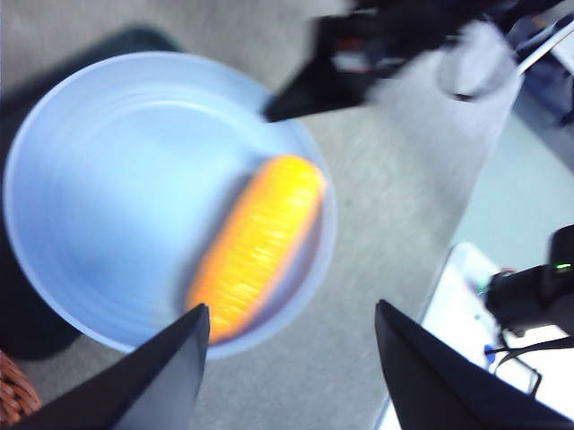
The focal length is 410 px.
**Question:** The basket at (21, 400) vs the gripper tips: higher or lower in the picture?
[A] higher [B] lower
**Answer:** [B] lower

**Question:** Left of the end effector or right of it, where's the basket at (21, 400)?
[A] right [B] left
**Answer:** [B] left

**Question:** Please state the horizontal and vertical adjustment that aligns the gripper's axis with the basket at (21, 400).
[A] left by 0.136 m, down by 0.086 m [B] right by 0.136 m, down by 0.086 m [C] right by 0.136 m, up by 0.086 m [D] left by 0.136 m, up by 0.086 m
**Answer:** [A] left by 0.136 m, down by 0.086 m

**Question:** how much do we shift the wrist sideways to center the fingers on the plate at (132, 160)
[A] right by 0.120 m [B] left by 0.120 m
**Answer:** [B] left by 0.120 m

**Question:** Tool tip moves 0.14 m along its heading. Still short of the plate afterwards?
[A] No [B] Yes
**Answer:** [B] Yes

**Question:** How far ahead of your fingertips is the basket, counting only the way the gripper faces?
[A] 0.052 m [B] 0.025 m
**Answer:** [A] 0.052 m

